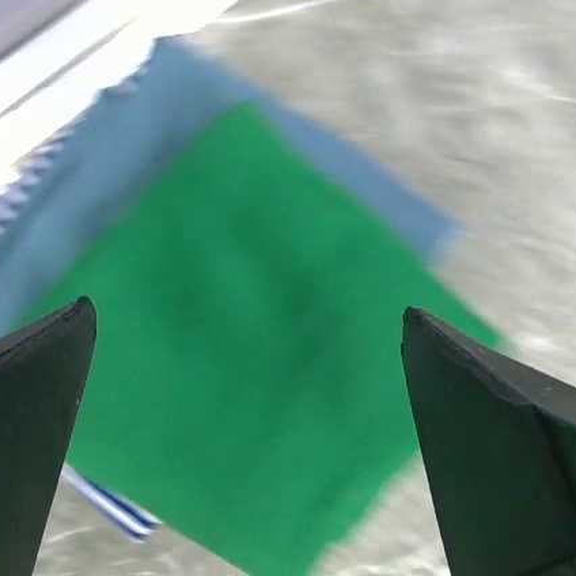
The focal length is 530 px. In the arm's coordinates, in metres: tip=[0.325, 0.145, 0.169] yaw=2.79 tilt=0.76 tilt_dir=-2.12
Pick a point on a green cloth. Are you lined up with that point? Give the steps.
Green cloth: pixel (245, 412)
Spot straight below the gripper: (213, 255)
Offset right in the image: about 0.016 m
Offset up in the image: about -0.081 m
Image right, in the arm's axes = (cos(yaw), sin(yaw)) = (cos(2.79), sin(2.79)) = (-0.939, 0.344)
Image up, in the arm's axes = (-sin(yaw), cos(yaw)) = (-0.344, -0.939)
Move = offset right * image right + offset up * image up = 0.016 * (-0.939, 0.344) + (-0.081) * (-0.344, -0.939) = (0.013, 0.082) m
Target = tip + move = (0.325, 0.145) + (0.013, 0.082) = (0.338, 0.227) m
Length of the move = sqrt(0.013^2 + 0.082^2) = 0.083 m
Lined up (within 0.02 m)? 0.083 >= 0.02, so no
